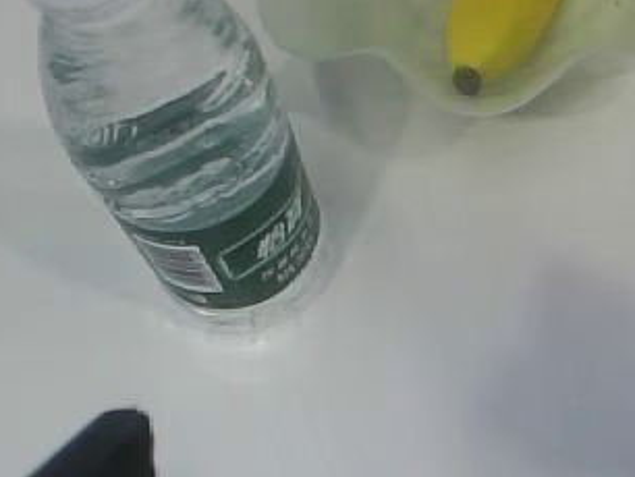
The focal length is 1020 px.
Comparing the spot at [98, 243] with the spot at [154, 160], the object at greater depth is the spot at [98, 243].
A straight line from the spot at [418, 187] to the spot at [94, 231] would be 12.2 cm long.
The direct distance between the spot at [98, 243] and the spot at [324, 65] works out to 11.3 cm.
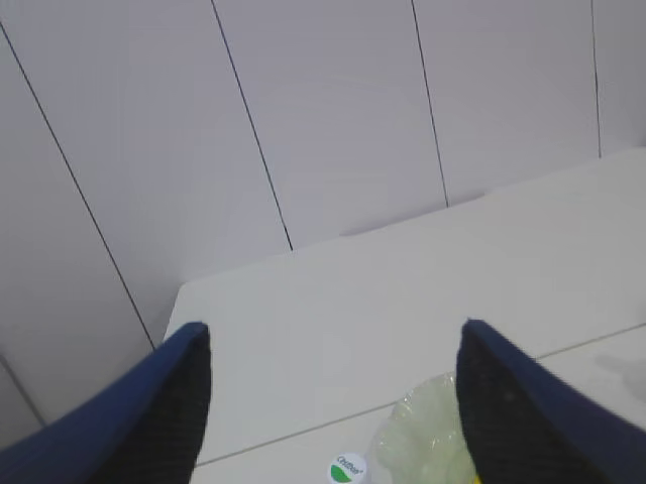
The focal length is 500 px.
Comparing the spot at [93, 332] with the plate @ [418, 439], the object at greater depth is the spot at [93, 332].
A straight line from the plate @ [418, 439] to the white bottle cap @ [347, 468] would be 23.1 cm long.
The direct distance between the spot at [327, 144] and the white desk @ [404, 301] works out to 41.6 cm.
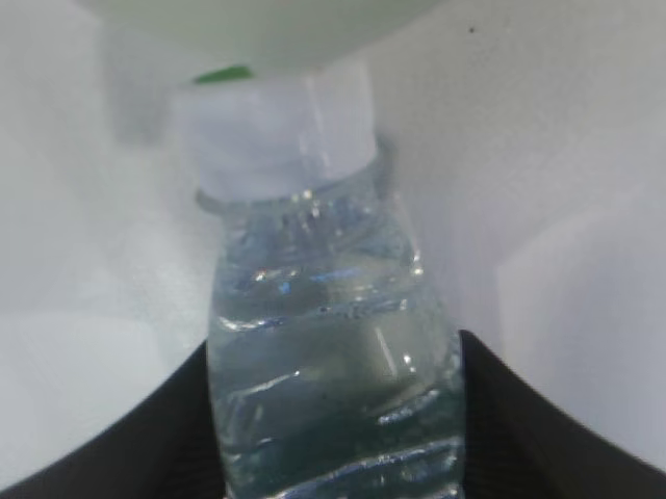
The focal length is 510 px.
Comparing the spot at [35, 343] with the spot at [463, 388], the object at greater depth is the spot at [35, 343].
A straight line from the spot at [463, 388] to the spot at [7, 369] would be 12.2 cm long.
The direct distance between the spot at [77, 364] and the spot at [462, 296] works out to 10.8 cm.
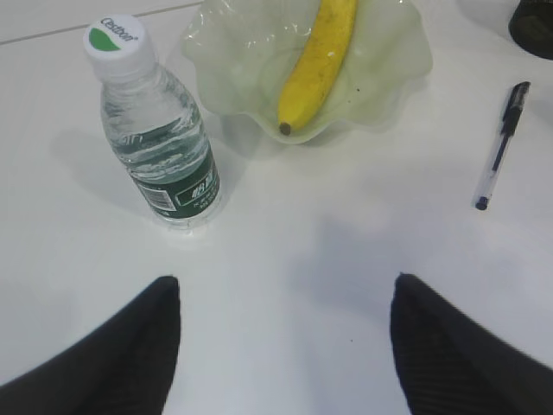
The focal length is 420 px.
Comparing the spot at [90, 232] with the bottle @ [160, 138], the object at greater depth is the spot at [90, 232].
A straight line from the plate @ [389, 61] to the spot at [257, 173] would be 16.5 cm long.
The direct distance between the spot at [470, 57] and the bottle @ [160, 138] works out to 34.4 cm.
